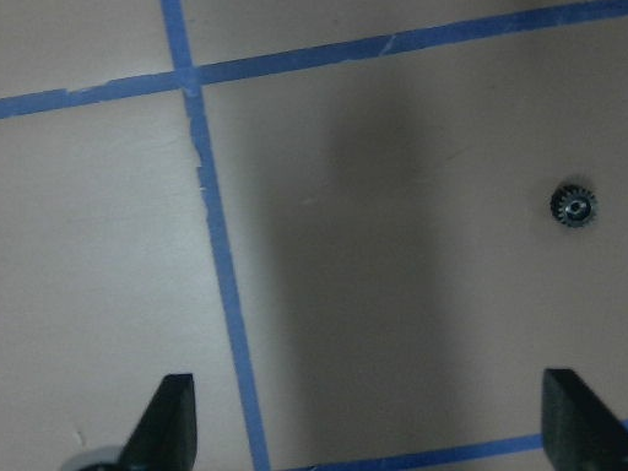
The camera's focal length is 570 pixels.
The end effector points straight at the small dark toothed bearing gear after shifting 5 inches right and 1 inch up.
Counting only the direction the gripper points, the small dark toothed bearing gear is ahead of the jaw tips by 6 inches.
